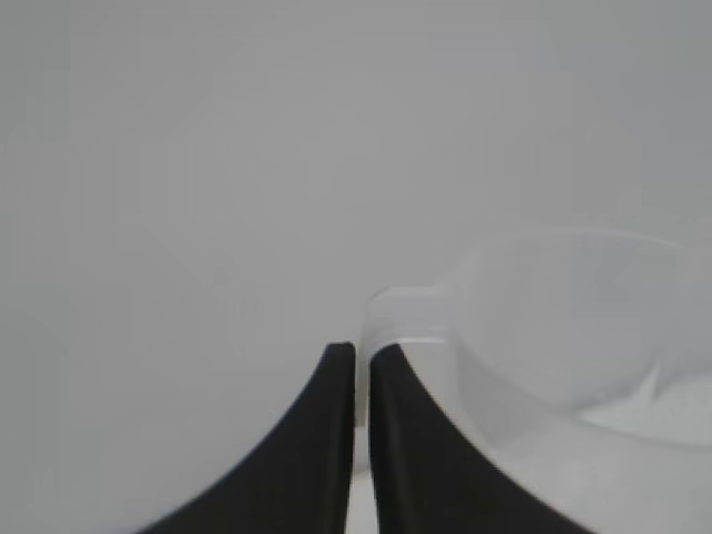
Q: Tell me how far into the scene the spot at (630, 248) sits, measured from the camera. Answer in cm.
A: 34.6 cm
Q: Tell me how far into the scene the spot at (129, 97) sits, measured from the camera. Answer in cm.
A: 33.2 cm
Q: Tell me how far into the scene the spot at (27, 142) sits, measured from the camera. Answer in cm.
A: 32.2 cm
Q: Tell me how far into the scene the spot at (439, 453) sits, measured from the camera. Answer in cm.
A: 7.9 cm
Q: Tell me how far into the scene the spot at (280, 40) sits, measured from the camera. Answer in cm.
A: 34.5 cm
